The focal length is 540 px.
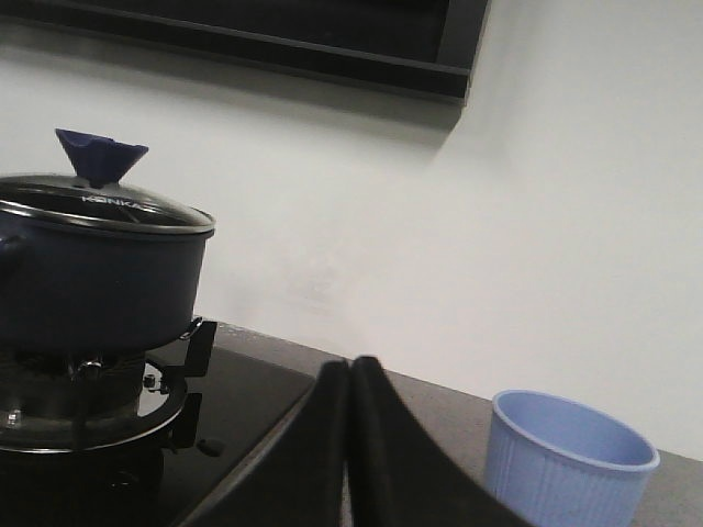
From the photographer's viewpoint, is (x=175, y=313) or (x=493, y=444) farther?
(x=175, y=313)

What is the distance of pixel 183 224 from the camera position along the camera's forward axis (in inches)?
15.33

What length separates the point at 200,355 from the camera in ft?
1.48

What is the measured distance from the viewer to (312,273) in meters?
0.63

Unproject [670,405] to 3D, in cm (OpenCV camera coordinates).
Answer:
(33.3, 16.0, 56.4)

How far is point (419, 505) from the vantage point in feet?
0.21

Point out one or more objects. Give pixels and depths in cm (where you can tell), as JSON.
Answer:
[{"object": "glass lid", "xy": [104, 210]}, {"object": "blue knob", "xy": [100, 156], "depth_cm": 37.5}, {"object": "pale-blue ribbed cup", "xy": [566, 460], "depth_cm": 24.7}, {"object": "pot", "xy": [93, 276], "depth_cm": 32.5}]

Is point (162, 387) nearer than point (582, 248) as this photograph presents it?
Yes

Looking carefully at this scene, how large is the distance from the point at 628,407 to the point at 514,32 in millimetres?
409

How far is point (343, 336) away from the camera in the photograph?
62.6 cm

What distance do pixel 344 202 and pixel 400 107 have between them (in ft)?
0.40

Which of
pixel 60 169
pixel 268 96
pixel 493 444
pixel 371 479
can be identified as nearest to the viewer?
pixel 371 479

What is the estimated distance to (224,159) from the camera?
0.64 metres

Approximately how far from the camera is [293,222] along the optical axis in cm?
62.7

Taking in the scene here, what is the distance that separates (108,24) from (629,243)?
0.60 meters

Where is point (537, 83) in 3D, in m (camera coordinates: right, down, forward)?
(0.196, -0.173, 0.564)

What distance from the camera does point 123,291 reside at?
337 millimetres

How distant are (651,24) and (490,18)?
0.15 meters
